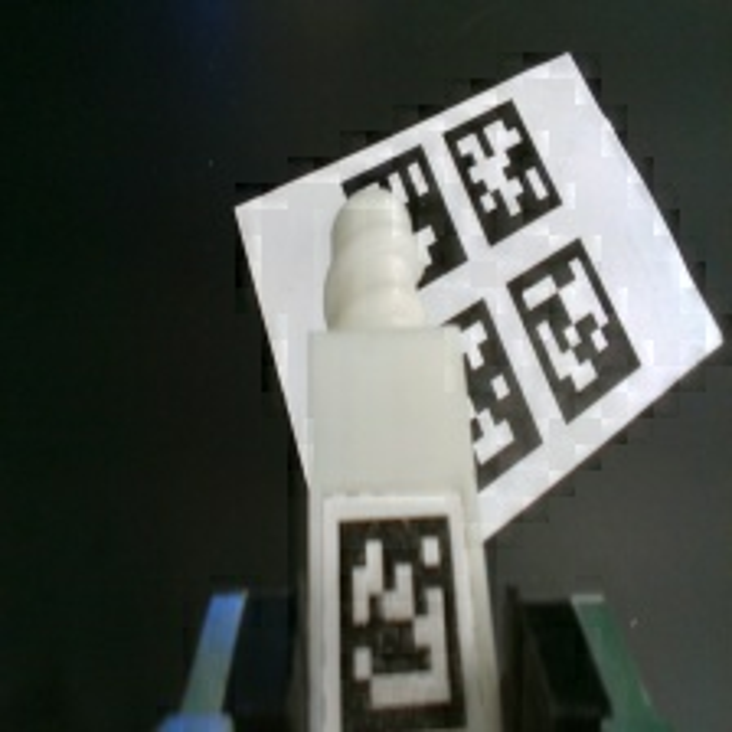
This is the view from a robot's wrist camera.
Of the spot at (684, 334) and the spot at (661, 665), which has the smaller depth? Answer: The spot at (661, 665) is closer to the camera.
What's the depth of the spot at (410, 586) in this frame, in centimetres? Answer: The spot at (410, 586) sits about 7.9 centimeters away.
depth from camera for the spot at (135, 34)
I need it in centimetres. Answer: The spot at (135, 34) sits about 27.9 centimeters away.
